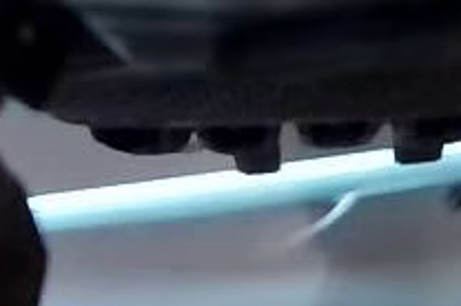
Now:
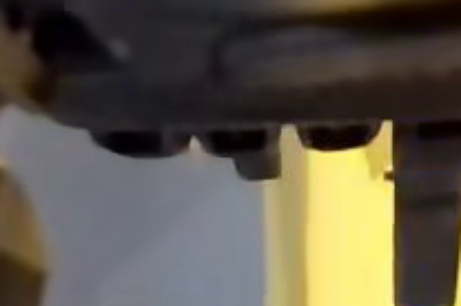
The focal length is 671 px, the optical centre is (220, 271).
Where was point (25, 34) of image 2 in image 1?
on the gripper
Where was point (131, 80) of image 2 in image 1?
on the gripper
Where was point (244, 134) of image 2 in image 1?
on the gripper
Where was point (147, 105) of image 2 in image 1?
on the gripper
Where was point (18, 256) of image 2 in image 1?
on the gripper
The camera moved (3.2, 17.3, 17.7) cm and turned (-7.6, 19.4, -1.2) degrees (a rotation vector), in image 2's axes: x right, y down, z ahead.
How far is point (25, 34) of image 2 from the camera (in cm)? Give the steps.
Same point in image 1: it moves with the camera, so can't triangulate
Depth by eye: about 5.3 cm
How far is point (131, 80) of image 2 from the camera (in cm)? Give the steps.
Same point in image 1: it moves with the camera, so can't triangulate
Depth by eye: about 6.1 cm
